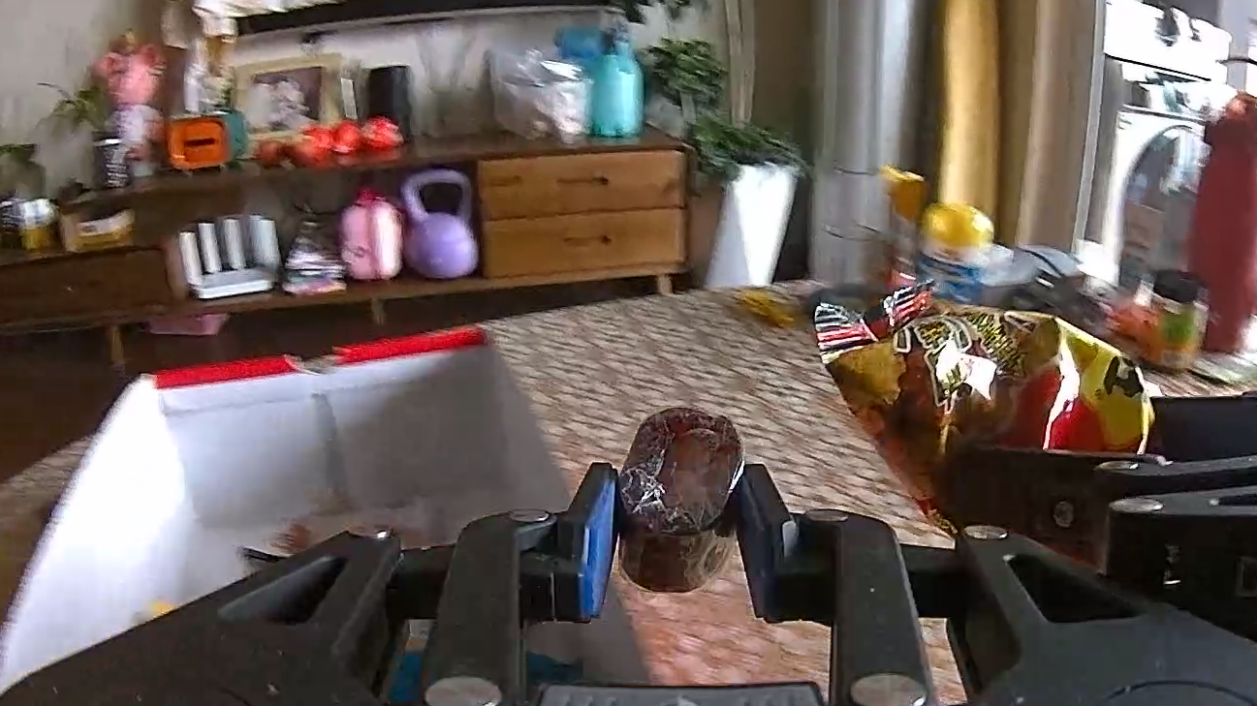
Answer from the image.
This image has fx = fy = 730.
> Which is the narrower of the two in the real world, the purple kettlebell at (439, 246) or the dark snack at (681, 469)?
the dark snack
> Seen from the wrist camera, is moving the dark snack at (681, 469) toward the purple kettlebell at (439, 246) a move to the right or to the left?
left
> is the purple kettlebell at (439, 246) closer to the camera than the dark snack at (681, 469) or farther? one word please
farther
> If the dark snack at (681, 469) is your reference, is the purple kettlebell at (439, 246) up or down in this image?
up
